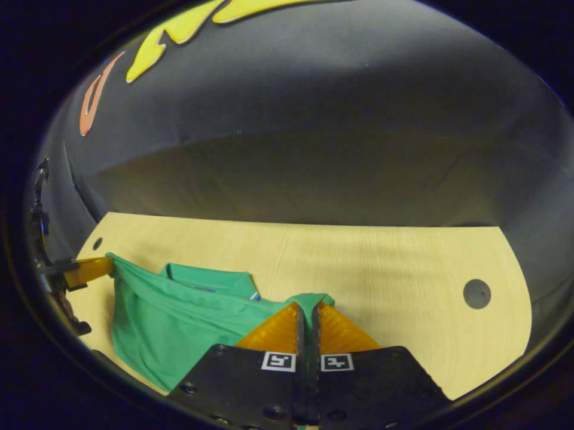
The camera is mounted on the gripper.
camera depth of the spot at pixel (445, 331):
5 inches
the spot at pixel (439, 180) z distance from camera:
7 inches
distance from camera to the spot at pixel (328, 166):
8 inches
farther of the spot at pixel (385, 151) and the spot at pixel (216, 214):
The spot at pixel (216, 214)
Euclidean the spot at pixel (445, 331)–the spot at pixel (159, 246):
19 inches
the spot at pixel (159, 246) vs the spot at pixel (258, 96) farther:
The spot at pixel (159, 246)
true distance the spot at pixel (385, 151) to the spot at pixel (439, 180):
3 inches
